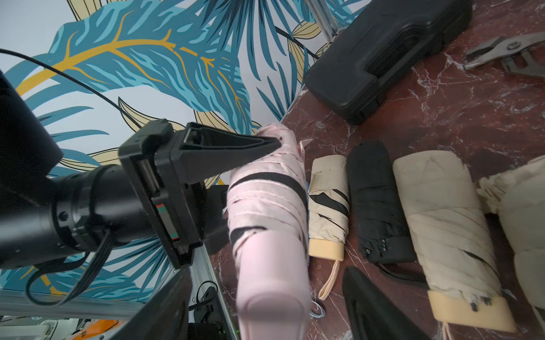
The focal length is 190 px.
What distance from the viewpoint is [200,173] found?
0.410 ft

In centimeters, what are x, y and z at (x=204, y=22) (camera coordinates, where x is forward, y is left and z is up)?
(45.5, 15.0, 32.3)

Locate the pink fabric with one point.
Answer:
(266,206)

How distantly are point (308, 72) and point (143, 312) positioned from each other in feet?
1.591

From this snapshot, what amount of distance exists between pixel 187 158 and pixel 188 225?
4.5 centimetres

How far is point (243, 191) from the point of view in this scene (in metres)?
0.114

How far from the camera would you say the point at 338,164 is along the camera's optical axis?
32.2 centimetres

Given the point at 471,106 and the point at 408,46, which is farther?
the point at 408,46

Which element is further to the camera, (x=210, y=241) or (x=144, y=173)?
(x=210, y=241)

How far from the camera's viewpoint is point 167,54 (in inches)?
17.24

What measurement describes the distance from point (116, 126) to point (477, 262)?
2.019 ft

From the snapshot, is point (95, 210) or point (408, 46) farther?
point (408, 46)

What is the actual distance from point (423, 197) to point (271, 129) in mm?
185

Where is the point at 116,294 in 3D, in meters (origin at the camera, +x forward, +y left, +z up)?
(0.561, 0.444, -0.349)

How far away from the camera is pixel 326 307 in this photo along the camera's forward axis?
27.1 cm

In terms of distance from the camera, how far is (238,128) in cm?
58.4

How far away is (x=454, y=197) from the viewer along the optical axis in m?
0.199

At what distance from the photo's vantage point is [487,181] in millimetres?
194
